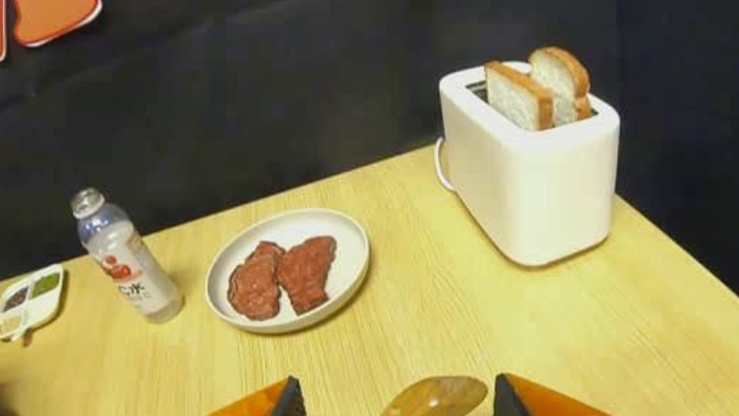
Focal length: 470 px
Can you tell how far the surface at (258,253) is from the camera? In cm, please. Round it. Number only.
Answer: 57
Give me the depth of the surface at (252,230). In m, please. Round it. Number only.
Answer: 0.60
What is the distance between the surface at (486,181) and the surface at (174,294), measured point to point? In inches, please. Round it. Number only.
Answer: 16
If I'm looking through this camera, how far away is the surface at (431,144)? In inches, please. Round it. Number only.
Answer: 31
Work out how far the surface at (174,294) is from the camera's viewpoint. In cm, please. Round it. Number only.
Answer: 53
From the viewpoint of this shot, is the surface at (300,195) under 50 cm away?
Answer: no
